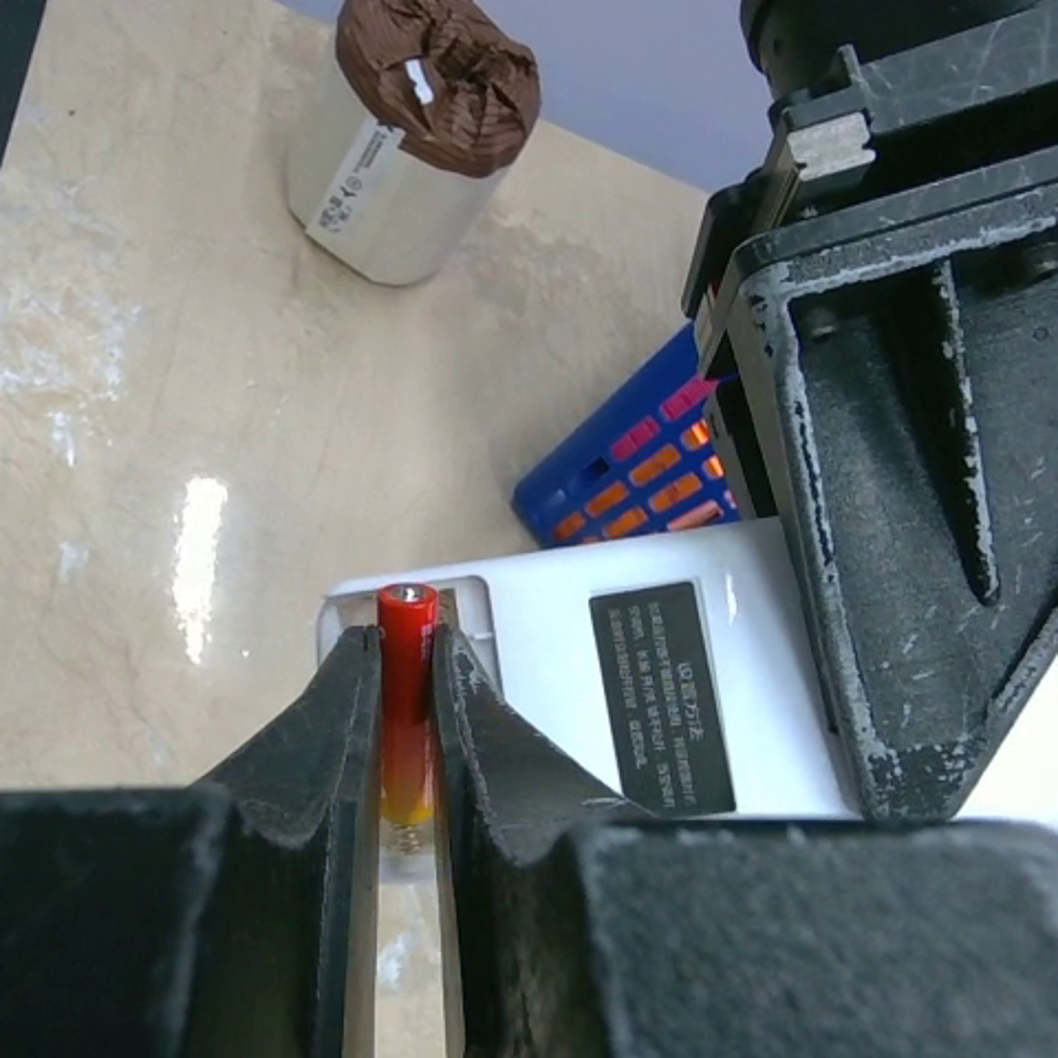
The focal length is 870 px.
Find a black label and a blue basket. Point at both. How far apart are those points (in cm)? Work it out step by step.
Black label: at (651, 644), depth ≈ 13.9 cm
Blue basket: at (642, 468), depth ≈ 41.5 cm
Difference across the image ≈ 8.7 cm
Depth difference = 41.5 - 13.9 = 27.6 cm
Straight-line distance = √(difference across the image² + depth difference²) = √(8.7² + 27.6²) = 28.9 cm
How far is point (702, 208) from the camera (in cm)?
69.6
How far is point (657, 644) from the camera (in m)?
0.139
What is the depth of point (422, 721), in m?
0.135
